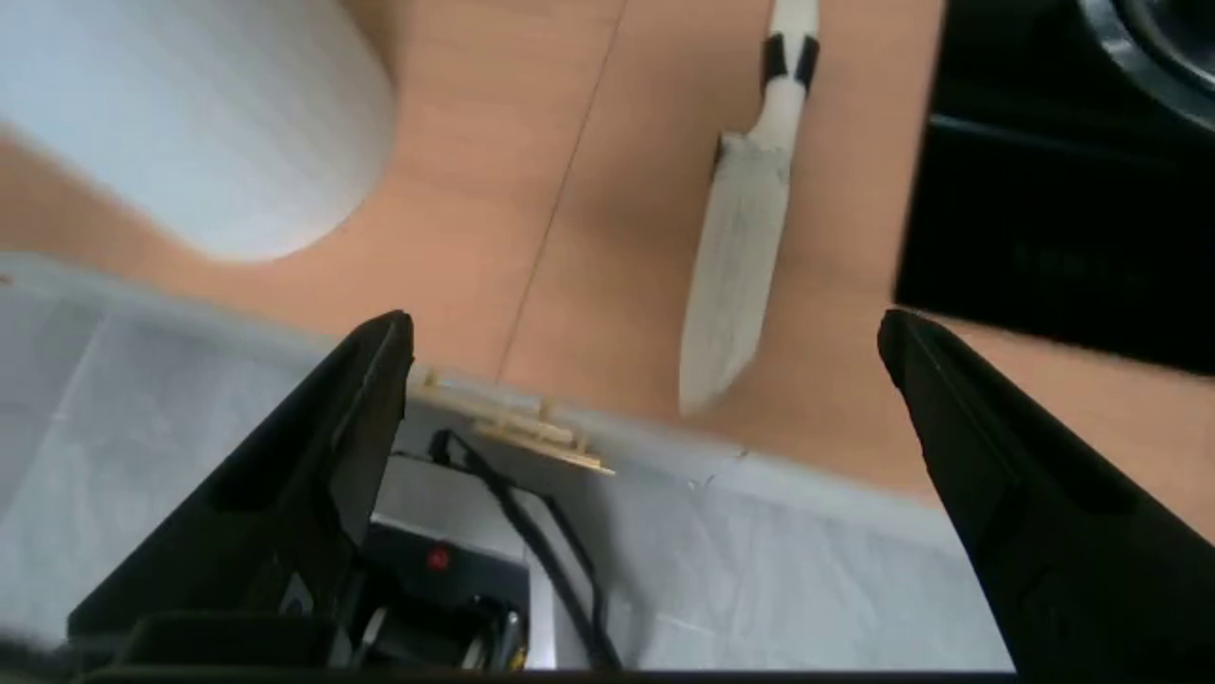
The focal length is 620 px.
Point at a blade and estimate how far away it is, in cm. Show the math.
Location: (748, 196)
Edge pixels: (706, 406), (759, 147)
Size in the image = √((759 - 706)² + (406 - 147)²) = 264 px
Real size ≈ 15.5 cm
Depth = focal length · real size / size in the image = 620 · 15.5 / 264 = 36.4 cm
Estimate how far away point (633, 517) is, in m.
1.089
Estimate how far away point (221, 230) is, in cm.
34.3
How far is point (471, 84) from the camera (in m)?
0.409
